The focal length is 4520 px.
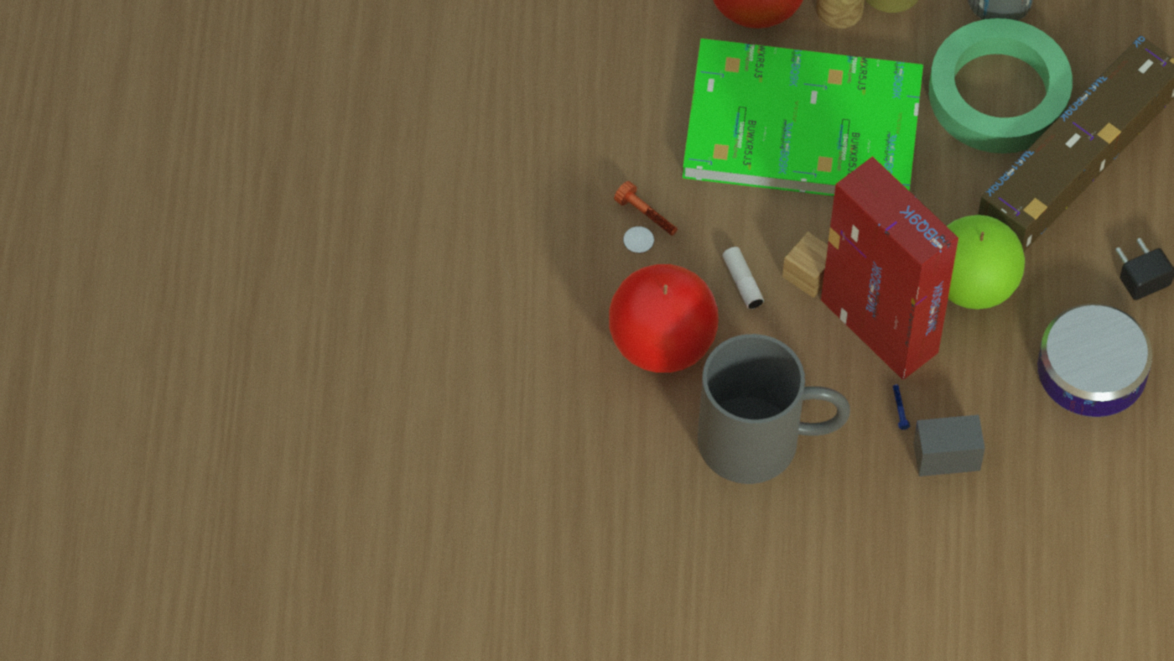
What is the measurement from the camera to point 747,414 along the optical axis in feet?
11.316

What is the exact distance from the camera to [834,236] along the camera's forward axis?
3.411 meters

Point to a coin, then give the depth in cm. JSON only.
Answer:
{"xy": [638, 240], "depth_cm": 352.6}

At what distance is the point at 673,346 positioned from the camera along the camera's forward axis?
11.204ft

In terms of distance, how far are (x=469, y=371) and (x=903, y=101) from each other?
0.416 m

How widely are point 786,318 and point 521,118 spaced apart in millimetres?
274

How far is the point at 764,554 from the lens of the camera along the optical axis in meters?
3.395

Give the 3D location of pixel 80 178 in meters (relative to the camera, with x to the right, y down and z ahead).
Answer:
(-0.398, -0.119, 3.547)

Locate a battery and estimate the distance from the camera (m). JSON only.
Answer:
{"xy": [743, 278], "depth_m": 3.497}

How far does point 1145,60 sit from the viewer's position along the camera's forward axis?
3571 mm

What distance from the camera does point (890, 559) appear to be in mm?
3395

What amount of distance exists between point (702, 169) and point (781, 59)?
0.121 m

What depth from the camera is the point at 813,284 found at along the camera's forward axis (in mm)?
3489

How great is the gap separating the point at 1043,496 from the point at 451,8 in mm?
631

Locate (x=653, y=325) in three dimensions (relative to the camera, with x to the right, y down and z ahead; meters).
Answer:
(0.050, -0.003, 3.410)

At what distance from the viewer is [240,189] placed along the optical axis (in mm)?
3545
